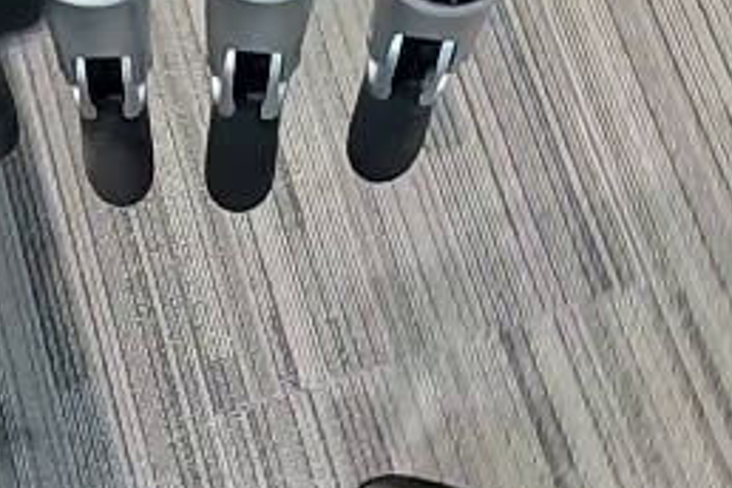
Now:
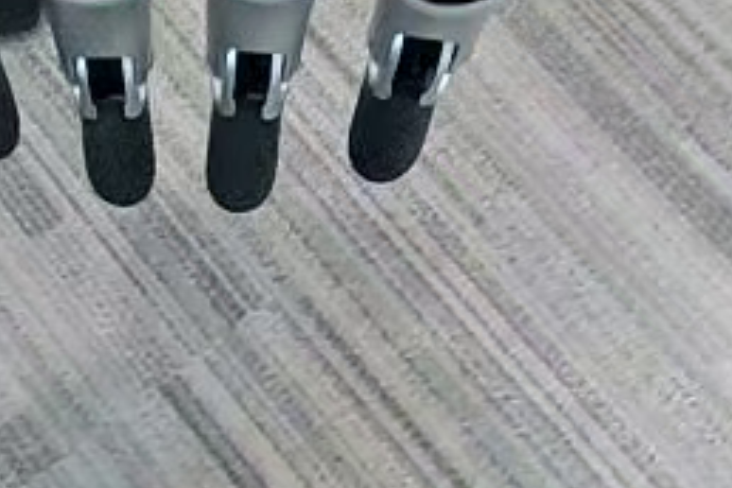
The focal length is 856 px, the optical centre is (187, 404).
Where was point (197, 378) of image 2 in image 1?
[539, 334]
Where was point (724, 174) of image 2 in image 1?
out of view
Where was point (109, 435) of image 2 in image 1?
[437, 358]
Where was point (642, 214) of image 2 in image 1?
out of view
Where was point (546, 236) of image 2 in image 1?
out of view
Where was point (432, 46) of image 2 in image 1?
on the gripper
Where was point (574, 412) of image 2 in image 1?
out of view
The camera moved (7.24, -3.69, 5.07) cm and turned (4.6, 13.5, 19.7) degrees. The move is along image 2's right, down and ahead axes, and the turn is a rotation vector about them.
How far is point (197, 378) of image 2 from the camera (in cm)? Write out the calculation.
Same point in image 1: (539, 334)
Lens distortion: small
With the camera's turn undone = (539, 334) rotated by (-4.6, -13.5, -19.7) degrees = (293, 330)
Shift in x = 293 - 197 = 96 px
Pixels from centre = 293 - 187 = 106 px
Depth = (focal length * move right - pixels from centre * move ahead) / shift = (856 * 7.24 - 106 * 5.07) / 96 = (6197.44 - 537.42) / 96 = 5660.02 / 96 = 59.0 cm
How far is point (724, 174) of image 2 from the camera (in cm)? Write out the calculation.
Same point in image 1: out of view, so can't triangulate
Depth ≈ 61.5 cm
